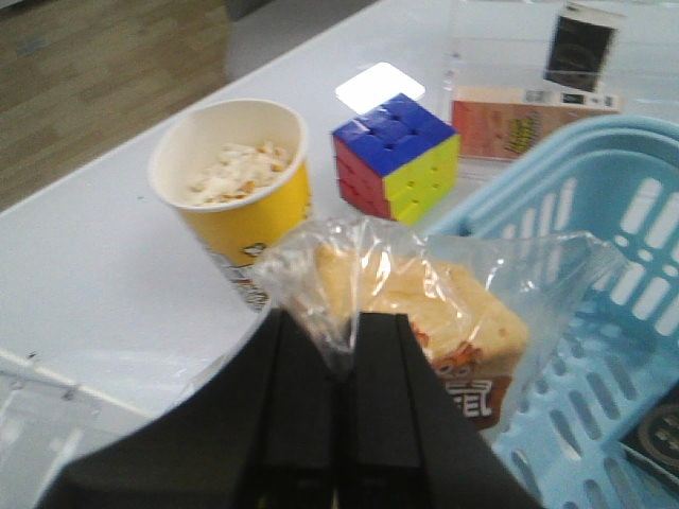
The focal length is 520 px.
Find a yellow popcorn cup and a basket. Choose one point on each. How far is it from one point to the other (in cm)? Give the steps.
Yellow popcorn cup: pixel (237, 228), depth ≈ 37.9 cm
Basket: pixel (602, 177), depth ≈ 35.6 cm
Gap in the image plane ≈ 25.5 cm
Depth gap = 37.9 - 35.6 = 2.3 cm
Distance = sqrt(gap in the image plane^2 + depth gap^2) = sqrt(25.5^2 + 2.3^2) = 25.6 cm
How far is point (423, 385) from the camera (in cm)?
8.9
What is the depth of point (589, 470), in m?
0.38
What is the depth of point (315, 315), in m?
0.11
